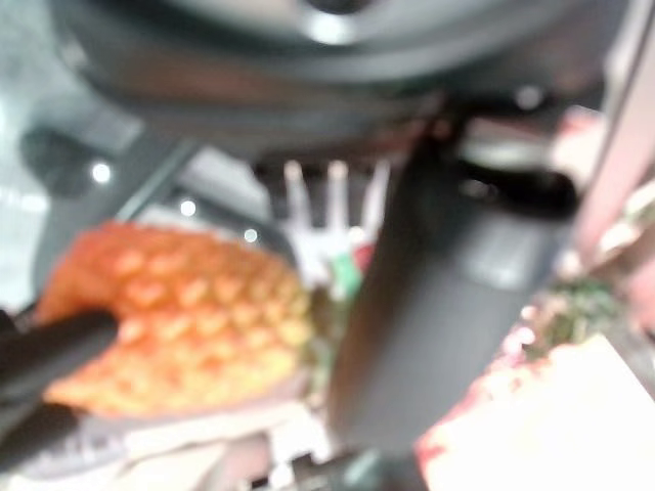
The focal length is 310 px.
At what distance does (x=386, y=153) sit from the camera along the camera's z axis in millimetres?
79

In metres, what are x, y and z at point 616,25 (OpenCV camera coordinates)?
(0.040, -0.034, 0.044)

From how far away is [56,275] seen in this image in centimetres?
14.1

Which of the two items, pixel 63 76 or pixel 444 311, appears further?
pixel 63 76

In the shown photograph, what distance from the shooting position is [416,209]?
0.209ft

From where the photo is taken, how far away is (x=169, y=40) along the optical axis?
0.139ft

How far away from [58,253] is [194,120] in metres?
0.435

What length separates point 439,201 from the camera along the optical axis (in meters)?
0.059

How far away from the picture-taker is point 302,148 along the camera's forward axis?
76mm

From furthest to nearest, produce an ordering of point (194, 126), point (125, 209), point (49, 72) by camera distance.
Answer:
point (125, 209), point (49, 72), point (194, 126)

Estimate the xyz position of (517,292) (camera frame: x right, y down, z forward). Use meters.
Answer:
(0.035, 0.007, 0.062)

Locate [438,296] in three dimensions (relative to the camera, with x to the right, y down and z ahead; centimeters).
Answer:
(2.1, 0.8, 6.7)

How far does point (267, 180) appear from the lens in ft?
0.359

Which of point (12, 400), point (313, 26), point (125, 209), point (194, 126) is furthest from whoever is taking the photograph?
point (125, 209)

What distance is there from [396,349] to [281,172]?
67mm

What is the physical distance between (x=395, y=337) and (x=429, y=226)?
3.9 cm

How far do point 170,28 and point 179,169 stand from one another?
1.064 feet

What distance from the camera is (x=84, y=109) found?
0.261 m

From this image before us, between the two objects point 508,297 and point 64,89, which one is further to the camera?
point 64,89

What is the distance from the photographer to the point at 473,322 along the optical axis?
7.1 cm

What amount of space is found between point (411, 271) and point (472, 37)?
4.2 cm

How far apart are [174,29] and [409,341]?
0.080 meters

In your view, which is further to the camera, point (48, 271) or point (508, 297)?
point (48, 271)
